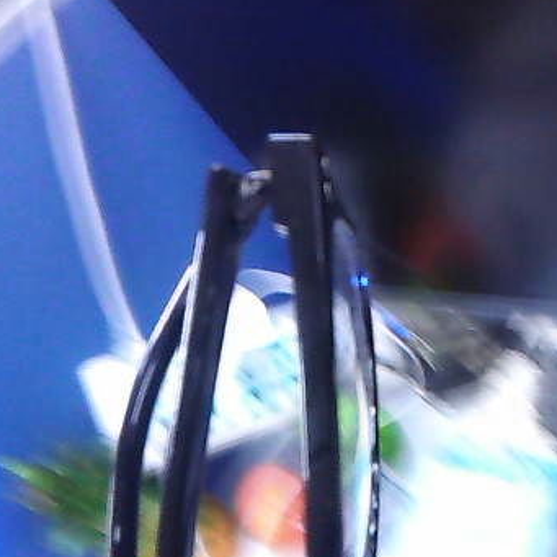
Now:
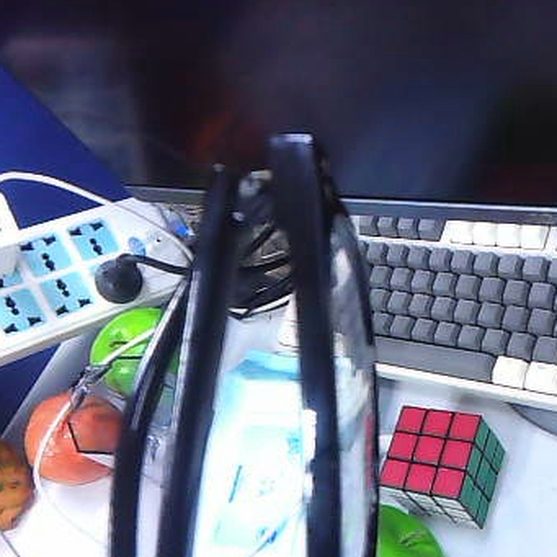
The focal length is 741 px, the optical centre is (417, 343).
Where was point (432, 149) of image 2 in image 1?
out of view
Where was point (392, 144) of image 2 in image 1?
out of view
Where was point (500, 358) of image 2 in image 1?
out of view
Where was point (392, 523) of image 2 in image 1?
out of view
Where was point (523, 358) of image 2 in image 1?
out of view
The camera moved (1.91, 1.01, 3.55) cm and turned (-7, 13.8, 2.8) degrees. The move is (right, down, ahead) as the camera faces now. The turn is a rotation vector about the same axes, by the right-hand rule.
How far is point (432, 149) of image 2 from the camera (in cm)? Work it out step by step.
In image 1: out of view, so can't triangulate
Depth by eye: about 35.1 cm
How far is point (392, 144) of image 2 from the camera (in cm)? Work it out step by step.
In image 1: out of view, so can't triangulate
Depth by eye: about 35.8 cm
